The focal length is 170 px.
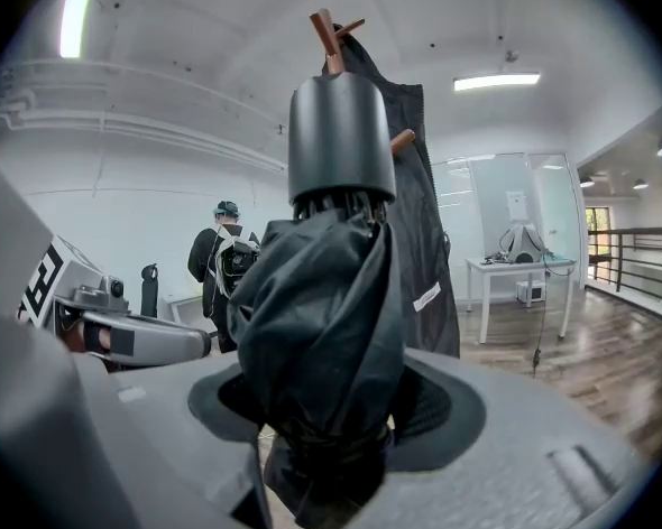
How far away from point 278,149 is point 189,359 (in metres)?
4.07

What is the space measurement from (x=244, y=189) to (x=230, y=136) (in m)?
1.01

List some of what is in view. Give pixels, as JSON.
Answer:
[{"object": "umbrella", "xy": [323, 307]}]

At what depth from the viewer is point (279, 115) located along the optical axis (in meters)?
2.44

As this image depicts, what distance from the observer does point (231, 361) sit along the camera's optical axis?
0.07 metres

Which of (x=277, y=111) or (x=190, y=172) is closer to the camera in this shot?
(x=190, y=172)

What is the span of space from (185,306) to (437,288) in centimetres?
275.2

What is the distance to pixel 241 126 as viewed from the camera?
87.62 inches

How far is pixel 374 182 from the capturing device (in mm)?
82

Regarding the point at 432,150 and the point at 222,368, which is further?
the point at 432,150

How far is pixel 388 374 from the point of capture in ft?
0.23

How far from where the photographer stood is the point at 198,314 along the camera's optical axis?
6.568ft

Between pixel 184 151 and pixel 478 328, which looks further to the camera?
pixel 184 151

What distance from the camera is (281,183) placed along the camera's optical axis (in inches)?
139.73

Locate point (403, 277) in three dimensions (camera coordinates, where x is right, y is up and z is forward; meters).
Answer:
(0.098, -0.017, 0.221)

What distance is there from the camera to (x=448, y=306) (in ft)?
0.75

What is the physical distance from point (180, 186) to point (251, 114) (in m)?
1.64

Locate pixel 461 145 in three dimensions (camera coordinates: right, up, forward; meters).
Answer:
(2.357, 2.149, 2.243)
